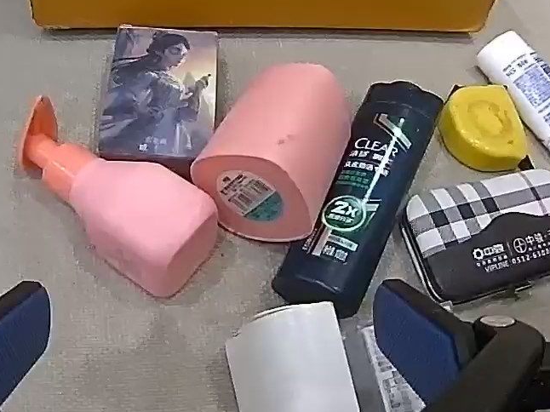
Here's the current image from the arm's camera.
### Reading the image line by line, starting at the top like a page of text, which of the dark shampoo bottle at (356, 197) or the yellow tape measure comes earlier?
The yellow tape measure

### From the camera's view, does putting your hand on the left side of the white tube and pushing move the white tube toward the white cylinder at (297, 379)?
No

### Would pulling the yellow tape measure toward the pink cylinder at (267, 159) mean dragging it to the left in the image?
Yes

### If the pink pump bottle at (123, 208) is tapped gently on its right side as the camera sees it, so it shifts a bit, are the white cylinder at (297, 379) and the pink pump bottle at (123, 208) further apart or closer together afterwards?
Further apart

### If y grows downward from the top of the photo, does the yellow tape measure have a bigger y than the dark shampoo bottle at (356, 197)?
No

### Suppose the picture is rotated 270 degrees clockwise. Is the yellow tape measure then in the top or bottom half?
Top

